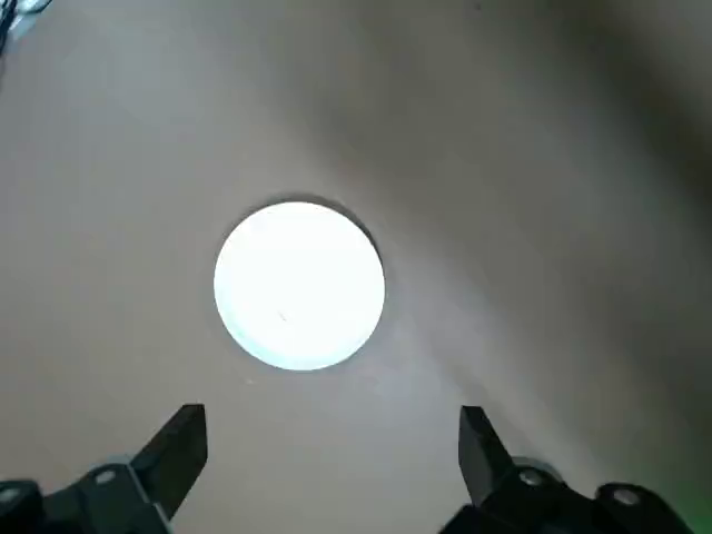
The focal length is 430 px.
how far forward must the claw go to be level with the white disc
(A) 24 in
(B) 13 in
B
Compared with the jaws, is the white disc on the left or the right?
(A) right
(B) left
B
